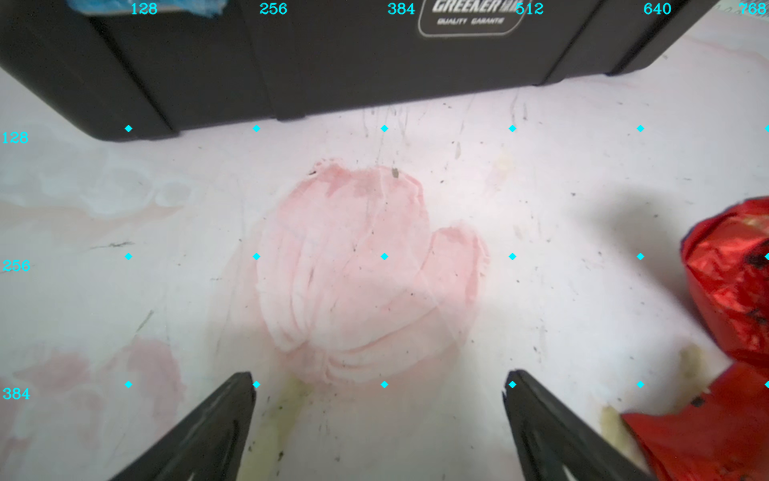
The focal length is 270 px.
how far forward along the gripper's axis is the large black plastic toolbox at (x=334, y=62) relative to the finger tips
9.4 cm
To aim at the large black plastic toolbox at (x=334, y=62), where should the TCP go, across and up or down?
2.3 cm left; 9.9 cm up
